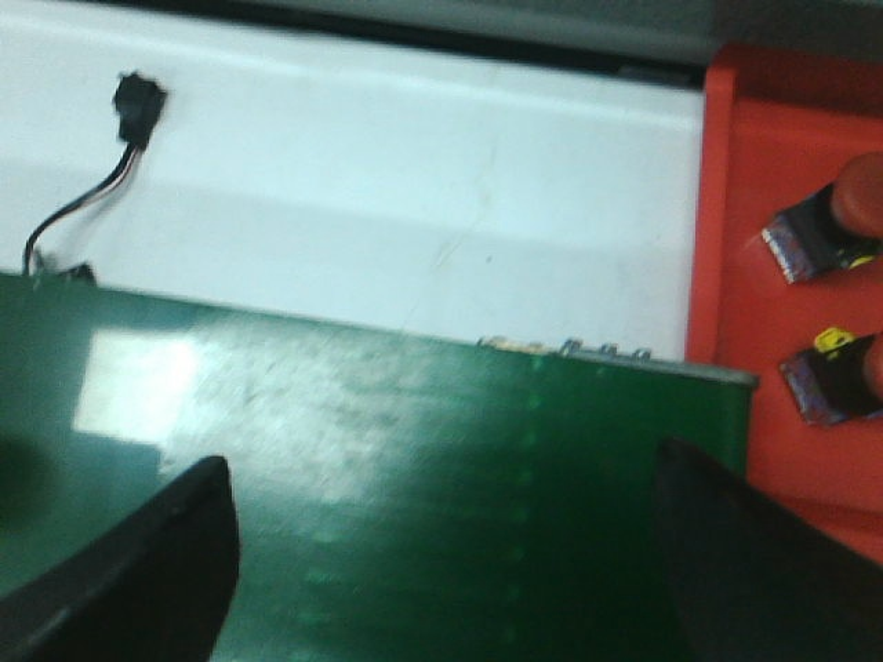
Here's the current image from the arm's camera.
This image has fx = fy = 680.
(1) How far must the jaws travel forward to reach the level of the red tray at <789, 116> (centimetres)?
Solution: 28.5 cm along the approach axis.
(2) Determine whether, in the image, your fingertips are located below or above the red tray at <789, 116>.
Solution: In the image, the fingertips are below the red tray at <789, 116>.
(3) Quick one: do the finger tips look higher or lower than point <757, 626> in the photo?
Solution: In the photo, the finger tips appear higher than point <757, 626>.
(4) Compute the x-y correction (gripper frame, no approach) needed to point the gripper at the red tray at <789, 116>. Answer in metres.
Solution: The gripper should go 0.184 m right and 0.042 m up.
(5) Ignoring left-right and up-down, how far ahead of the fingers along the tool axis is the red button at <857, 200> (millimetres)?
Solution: 184 mm or so.
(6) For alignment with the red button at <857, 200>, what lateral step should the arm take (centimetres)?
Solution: Maybe 16.9 cm right.
